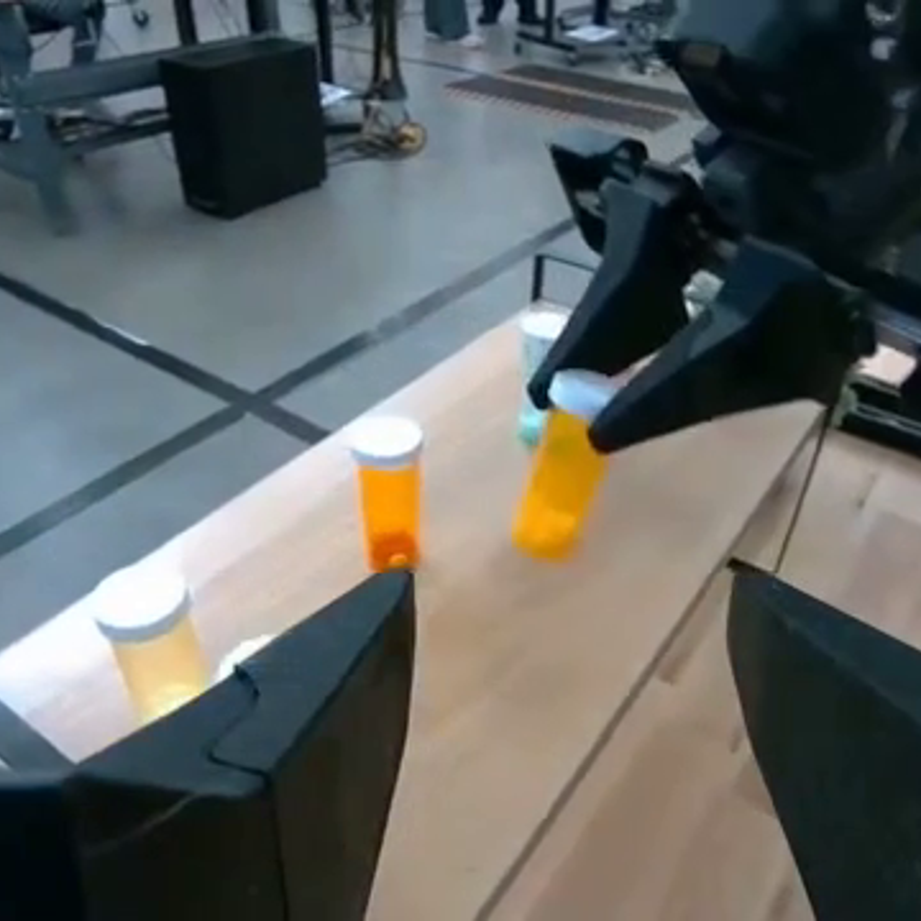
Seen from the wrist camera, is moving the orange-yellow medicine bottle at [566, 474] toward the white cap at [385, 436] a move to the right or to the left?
left
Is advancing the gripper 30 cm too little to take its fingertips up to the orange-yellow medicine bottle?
Nope.
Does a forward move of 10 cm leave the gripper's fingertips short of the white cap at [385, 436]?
Yep.
